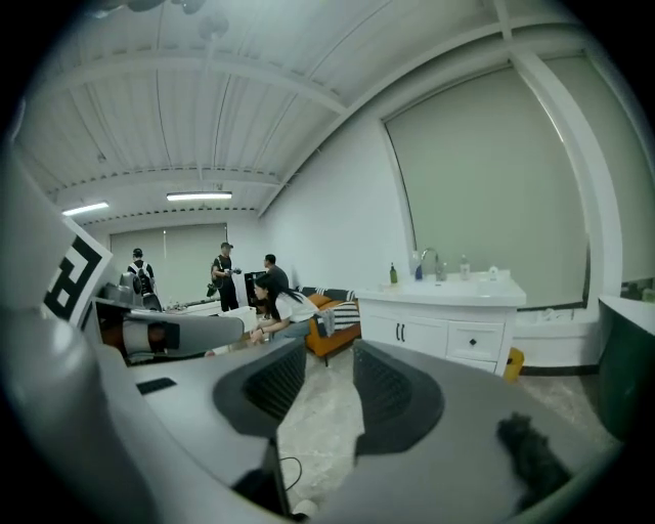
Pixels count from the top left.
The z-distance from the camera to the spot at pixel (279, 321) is 133 centimetres.
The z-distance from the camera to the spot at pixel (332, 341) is 144 centimetres.
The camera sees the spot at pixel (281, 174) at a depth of 274 centimetres.
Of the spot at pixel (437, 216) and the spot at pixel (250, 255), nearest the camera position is the spot at pixel (437, 216).
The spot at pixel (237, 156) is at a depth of 198 centimetres.
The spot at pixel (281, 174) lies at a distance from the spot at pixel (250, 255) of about 235 centimetres.
